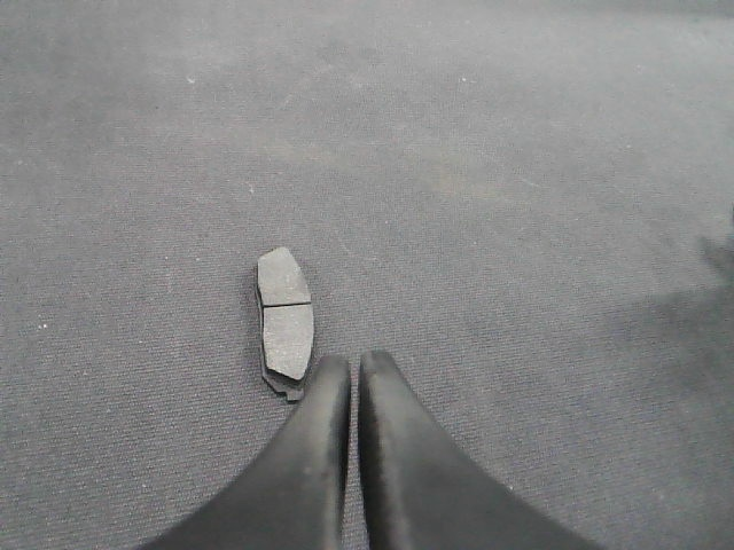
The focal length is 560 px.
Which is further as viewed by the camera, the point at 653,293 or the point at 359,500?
the point at 653,293

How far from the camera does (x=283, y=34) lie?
0.588 m

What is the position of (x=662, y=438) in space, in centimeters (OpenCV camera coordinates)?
(20.6, 12.7, 37.8)

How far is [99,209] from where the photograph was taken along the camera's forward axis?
40.7 centimetres

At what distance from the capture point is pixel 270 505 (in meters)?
0.066

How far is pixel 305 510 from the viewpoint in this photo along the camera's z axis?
0.213 feet

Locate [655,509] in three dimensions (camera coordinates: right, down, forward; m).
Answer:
(0.186, 0.161, 0.347)

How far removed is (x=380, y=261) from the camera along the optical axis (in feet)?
1.394

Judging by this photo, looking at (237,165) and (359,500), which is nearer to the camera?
(359,500)

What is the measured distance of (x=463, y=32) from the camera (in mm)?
658

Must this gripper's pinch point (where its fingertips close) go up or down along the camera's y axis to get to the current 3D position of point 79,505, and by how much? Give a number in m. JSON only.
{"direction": "down", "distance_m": 0.102}

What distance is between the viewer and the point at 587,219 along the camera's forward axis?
1.631ft

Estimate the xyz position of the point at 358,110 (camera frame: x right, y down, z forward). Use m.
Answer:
(0.006, -0.130, 0.533)

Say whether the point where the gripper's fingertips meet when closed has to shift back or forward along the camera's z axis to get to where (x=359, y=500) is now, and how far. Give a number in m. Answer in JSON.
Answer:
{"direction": "forward", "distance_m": 0.198}

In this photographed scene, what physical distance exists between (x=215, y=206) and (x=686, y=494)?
14.69 inches

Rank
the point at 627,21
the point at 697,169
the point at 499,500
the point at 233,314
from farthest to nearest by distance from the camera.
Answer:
1. the point at 627,21
2. the point at 697,169
3. the point at 233,314
4. the point at 499,500

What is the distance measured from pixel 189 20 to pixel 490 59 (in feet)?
1.063

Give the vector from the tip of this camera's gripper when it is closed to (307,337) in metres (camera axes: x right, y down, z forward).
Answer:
(-0.029, 0.027, 0.240)

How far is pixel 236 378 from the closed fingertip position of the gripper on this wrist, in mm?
243

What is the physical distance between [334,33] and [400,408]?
57.6 centimetres

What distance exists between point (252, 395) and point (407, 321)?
11.9 cm

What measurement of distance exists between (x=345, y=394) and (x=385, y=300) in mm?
305

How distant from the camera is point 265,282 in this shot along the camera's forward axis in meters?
0.381

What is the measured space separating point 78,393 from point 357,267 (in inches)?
7.77

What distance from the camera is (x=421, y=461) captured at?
0.076 meters

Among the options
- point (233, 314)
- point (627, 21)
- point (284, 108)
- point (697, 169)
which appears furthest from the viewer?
point (627, 21)

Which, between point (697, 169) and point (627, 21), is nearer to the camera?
point (697, 169)
